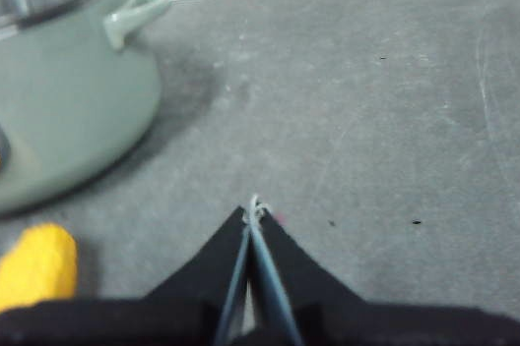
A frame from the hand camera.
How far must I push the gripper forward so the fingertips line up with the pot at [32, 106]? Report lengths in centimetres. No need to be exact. ~16cm
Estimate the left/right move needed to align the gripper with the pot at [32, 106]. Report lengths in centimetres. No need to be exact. 14cm left
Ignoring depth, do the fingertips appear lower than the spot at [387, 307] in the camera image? no
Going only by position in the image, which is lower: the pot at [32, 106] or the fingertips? the fingertips
